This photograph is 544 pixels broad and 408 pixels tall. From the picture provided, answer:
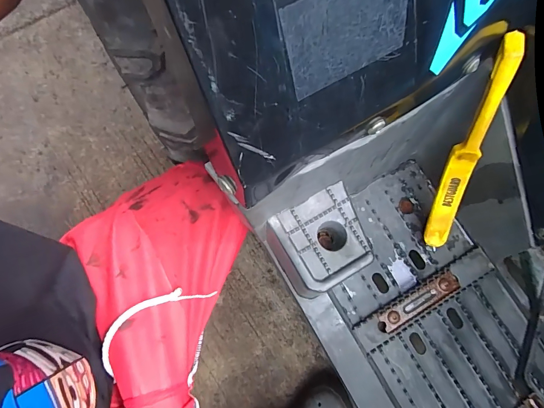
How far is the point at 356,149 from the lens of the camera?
0.998 feet

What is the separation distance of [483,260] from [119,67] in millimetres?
515

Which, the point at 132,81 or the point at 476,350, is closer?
the point at 132,81

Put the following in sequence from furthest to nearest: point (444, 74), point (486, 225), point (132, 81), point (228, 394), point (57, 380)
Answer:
point (228, 394)
point (486, 225)
point (132, 81)
point (444, 74)
point (57, 380)

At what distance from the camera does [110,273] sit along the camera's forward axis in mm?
378

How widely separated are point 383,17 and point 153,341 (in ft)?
1.188

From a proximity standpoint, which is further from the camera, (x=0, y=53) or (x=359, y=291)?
(x=0, y=53)

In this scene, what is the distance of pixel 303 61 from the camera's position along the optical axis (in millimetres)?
196

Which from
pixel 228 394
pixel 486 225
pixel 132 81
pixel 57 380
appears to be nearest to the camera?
pixel 57 380

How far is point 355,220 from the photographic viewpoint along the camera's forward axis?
379 mm

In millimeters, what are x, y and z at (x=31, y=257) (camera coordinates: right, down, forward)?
(-214, 48, 300)

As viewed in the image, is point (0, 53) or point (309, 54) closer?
point (309, 54)

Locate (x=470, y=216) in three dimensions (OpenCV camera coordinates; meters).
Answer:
(0.267, 0.016, 0.454)

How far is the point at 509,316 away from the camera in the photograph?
448mm

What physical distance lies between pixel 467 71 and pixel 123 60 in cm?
34.6

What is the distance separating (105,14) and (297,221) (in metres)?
0.290

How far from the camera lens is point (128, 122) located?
30.78 inches

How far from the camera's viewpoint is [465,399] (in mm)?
427

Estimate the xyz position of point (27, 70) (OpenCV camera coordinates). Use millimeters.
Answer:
(-572, -312, 790)

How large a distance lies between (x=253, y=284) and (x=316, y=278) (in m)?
0.390

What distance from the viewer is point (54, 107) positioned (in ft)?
2.570

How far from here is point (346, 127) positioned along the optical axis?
250 millimetres

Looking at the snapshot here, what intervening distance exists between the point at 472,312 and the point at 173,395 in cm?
38.7
